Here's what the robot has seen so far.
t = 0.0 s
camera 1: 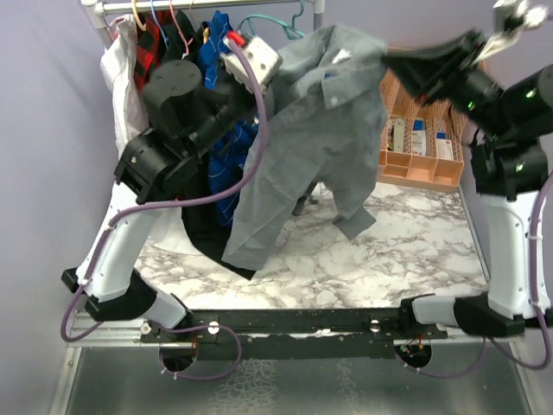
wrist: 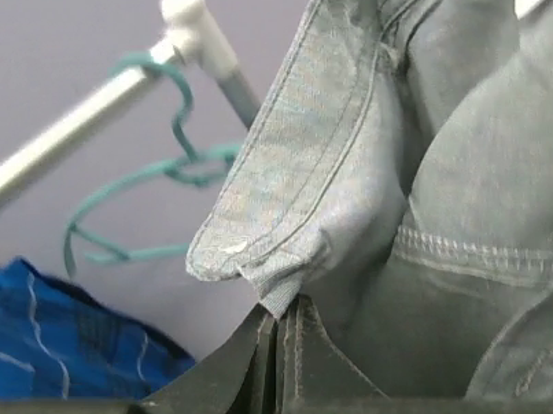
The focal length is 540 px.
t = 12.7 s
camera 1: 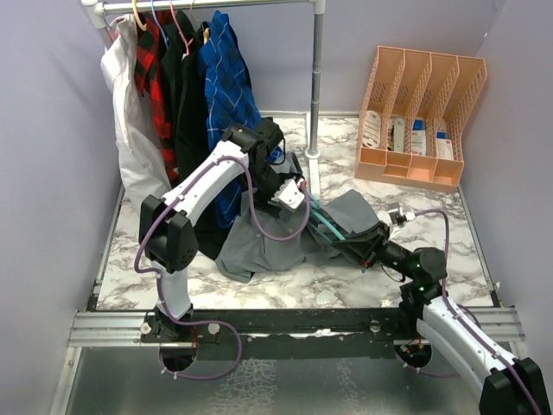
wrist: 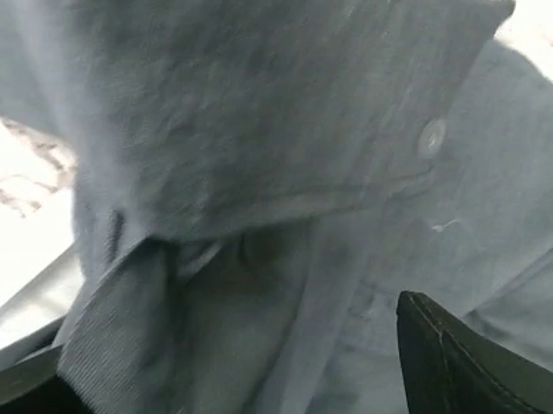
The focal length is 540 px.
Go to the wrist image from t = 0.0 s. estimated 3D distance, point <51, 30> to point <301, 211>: 48.5 cm.
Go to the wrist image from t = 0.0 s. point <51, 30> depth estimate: 53.6 cm.
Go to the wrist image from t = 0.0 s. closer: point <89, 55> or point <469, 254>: Point <469, 254>.
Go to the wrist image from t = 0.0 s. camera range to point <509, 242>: 14.6 cm.
